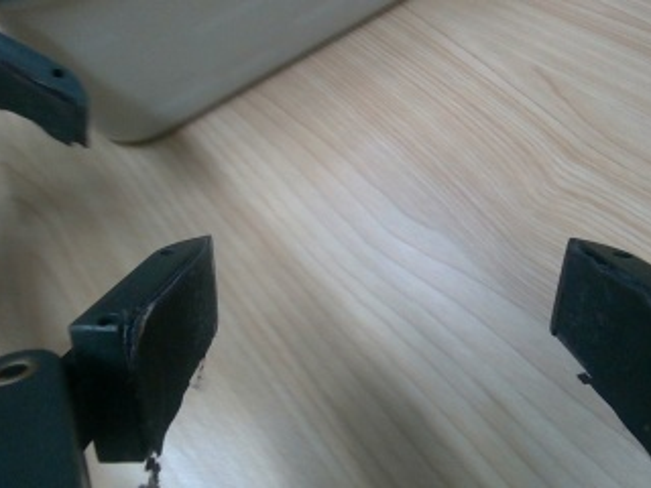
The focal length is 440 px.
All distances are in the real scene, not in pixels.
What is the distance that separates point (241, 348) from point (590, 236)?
0.416 feet

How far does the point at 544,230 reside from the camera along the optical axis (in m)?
0.155

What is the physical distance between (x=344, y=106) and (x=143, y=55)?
0.086 m

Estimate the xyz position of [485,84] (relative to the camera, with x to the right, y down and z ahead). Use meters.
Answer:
(0.073, -0.073, 0.198)

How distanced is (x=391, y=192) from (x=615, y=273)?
10.7cm

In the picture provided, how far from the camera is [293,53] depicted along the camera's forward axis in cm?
22.0

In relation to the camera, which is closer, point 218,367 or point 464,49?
point 218,367

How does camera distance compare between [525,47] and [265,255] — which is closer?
[265,255]

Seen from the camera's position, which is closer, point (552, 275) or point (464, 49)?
point (552, 275)

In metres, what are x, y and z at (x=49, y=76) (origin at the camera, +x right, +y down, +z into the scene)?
(-0.076, -0.046, 0.124)

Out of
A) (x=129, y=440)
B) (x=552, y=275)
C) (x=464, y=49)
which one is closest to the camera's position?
(x=129, y=440)

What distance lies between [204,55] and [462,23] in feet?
0.428

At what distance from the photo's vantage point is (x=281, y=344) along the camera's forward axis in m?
0.148

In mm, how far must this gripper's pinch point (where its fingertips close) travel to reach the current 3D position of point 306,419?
56

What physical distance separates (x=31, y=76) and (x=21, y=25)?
0.048m

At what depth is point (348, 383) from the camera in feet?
0.454

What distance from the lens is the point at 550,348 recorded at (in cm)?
13.4

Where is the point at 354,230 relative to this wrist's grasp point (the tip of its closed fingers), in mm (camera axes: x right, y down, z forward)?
(-2, -11, 55)

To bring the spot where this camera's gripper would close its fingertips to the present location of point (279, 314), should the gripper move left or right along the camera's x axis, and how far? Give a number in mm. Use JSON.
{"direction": "left", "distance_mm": 29}

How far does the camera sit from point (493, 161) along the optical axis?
0.572ft

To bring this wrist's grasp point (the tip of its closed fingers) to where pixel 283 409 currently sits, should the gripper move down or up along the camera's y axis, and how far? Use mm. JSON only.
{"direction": "down", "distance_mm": 45}

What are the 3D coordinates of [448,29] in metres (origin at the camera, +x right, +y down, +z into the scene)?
(0.063, -0.110, 0.222)

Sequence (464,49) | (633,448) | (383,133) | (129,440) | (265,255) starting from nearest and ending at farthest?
1. (129,440)
2. (633,448)
3. (265,255)
4. (383,133)
5. (464,49)

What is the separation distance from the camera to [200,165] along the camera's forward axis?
198 mm

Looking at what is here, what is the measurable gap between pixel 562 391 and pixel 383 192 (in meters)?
0.092

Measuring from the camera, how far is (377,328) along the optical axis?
0.480 feet

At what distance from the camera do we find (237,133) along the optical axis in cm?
20.5
